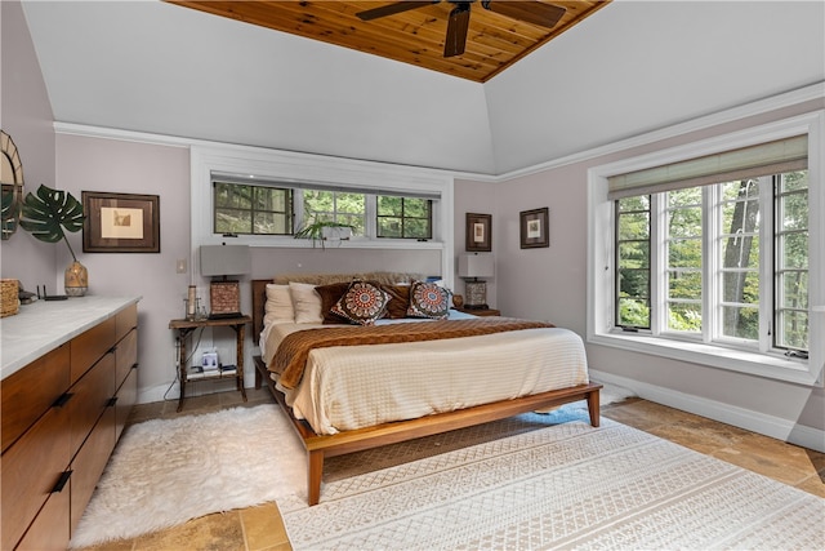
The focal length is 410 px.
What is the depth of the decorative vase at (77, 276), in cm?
290.6
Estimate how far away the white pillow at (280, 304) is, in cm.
370.5
